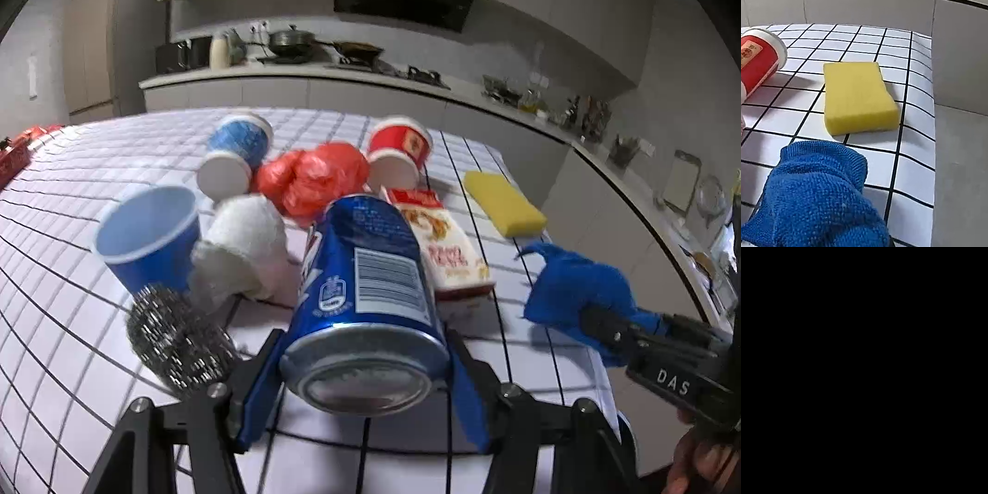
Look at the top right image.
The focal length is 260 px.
From this vantage point, how far off is the point at (x=942, y=160)?
A. 931 millimeters
B. 2024 millimeters
C. 1373 millimeters
C
At what distance from the camera does the point at (x=797, y=13) appear?
A. 4202 millimeters
B. 1493 millimeters
C. 2504 millimeters
B
Say which is more distant from the camera: the blue cloth at (x=827, y=222) or the point at (x=802, y=70).
A. the point at (x=802, y=70)
B. the blue cloth at (x=827, y=222)
A
